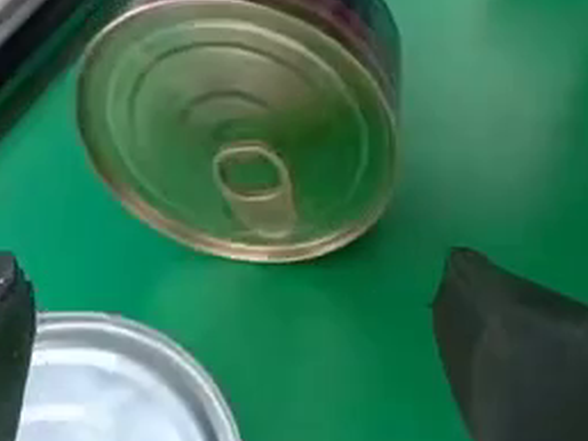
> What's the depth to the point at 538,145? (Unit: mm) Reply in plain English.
Approximately 253 millimetres.
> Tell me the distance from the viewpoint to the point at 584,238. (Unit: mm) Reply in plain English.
The depth is 229 millimetres.
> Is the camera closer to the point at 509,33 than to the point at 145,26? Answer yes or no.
no
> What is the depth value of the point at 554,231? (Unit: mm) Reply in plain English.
230 millimetres from the camera.
